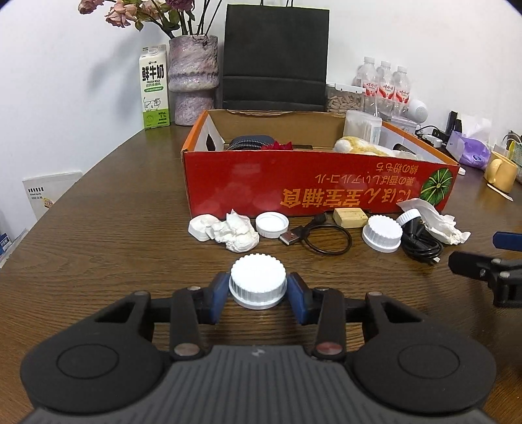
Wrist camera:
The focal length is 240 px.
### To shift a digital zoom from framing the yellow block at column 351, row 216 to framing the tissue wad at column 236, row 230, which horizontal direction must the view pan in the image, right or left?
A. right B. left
B. left

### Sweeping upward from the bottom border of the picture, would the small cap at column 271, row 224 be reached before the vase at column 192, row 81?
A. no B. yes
B. yes

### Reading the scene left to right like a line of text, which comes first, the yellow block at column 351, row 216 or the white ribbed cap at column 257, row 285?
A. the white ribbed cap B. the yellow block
A. the white ribbed cap

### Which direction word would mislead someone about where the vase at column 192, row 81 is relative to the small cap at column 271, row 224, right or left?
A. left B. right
B. right

